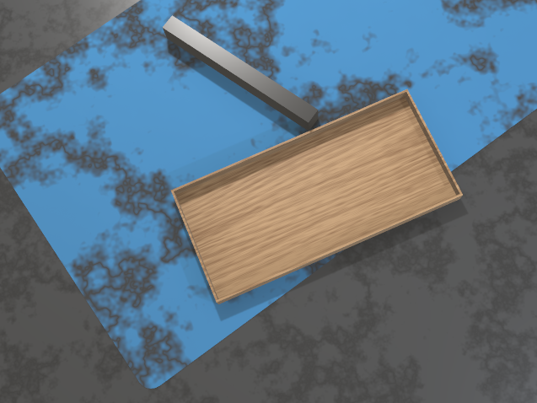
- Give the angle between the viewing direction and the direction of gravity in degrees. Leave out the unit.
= 15
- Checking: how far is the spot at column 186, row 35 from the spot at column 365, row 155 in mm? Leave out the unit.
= 220
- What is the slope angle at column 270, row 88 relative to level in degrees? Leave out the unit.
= 0
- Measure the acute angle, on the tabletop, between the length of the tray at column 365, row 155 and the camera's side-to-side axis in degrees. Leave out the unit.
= 23
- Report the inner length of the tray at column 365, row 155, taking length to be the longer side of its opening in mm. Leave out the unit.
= 251
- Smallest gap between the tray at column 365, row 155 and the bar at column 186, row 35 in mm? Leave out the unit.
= 5
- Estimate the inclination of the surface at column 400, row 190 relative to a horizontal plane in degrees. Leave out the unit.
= 0
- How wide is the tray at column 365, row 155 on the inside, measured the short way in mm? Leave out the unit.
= 115
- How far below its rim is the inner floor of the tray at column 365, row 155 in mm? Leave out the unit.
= 13
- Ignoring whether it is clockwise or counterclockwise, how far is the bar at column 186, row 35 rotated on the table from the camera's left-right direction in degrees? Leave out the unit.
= 36
